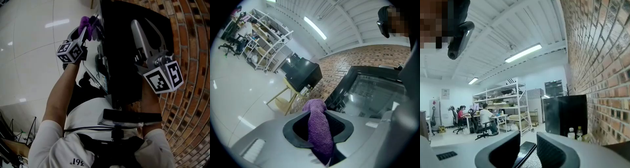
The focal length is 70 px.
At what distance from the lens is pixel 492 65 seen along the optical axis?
3.34 metres

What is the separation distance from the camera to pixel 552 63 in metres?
2.76

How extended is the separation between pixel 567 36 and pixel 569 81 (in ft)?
6.46

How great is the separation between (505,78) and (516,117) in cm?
207.0

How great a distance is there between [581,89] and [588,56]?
0.75m

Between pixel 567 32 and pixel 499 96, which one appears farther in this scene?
pixel 499 96

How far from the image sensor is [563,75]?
3487 mm

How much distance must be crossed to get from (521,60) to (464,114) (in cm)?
341.1

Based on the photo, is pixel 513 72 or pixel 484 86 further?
pixel 484 86

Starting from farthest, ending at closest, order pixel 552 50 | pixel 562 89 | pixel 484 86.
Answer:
1. pixel 484 86
2. pixel 562 89
3. pixel 552 50

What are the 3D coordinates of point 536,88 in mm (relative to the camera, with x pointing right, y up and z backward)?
(609, -237, -4032)

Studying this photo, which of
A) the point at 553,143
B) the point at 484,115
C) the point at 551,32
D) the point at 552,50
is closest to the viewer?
the point at 553,143

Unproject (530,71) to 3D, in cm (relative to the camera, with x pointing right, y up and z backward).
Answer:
(25.1, 55.3, -330.8)

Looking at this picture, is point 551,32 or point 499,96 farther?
point 499,96

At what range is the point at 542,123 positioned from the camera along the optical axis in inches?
133.31

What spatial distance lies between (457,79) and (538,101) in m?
4.86

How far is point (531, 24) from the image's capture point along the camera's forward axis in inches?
63.84

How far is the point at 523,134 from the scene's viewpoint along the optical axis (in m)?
2.32

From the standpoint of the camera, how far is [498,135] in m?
0.07

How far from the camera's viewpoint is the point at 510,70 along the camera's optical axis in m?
3.65

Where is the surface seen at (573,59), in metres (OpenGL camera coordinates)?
(1.044, 0.556, -1.447)

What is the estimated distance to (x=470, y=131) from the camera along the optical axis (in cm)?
224.2

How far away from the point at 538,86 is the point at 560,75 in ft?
4.24
